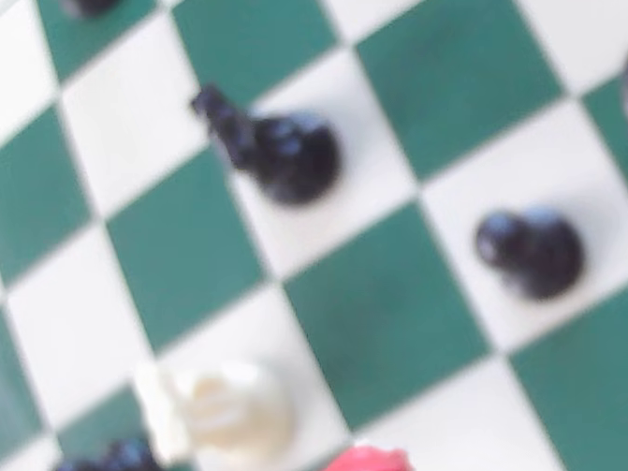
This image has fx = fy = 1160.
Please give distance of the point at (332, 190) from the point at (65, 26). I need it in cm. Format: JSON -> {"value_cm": 9.3}
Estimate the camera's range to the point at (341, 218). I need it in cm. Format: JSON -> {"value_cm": 24.0}
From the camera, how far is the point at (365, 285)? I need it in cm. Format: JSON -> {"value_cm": 23.6}
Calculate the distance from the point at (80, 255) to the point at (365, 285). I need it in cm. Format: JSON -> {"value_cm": 7.6}
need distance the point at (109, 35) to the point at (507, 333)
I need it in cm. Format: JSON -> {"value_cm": 12.6}
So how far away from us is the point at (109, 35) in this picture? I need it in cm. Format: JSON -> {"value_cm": 27.7}
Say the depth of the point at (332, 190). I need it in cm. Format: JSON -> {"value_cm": 24.2}
